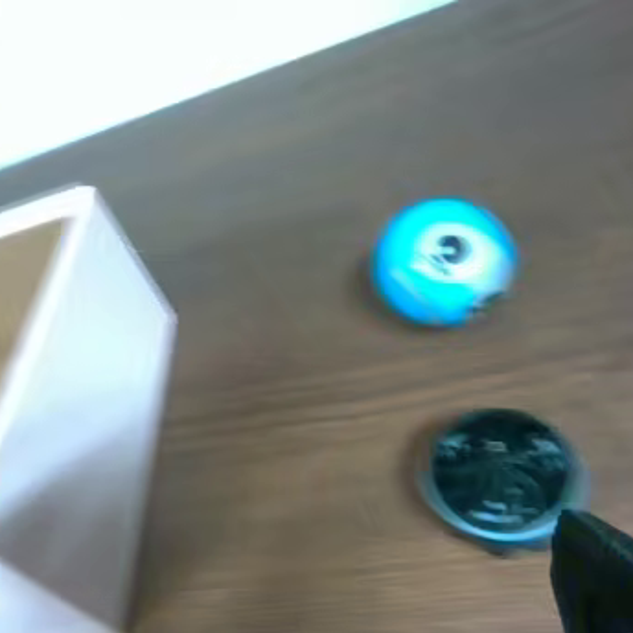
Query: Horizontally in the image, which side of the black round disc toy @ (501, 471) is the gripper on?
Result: Left.
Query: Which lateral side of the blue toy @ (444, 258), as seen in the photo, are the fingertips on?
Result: Left.
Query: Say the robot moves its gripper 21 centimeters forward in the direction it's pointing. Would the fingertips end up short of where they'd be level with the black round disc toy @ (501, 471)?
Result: No.
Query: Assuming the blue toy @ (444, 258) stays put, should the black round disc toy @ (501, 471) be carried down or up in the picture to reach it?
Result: Up.
